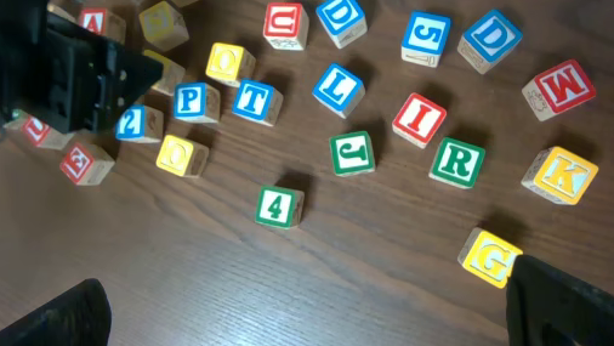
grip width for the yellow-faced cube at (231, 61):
3.8 centimetres
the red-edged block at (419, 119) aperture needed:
2.9 centimetres
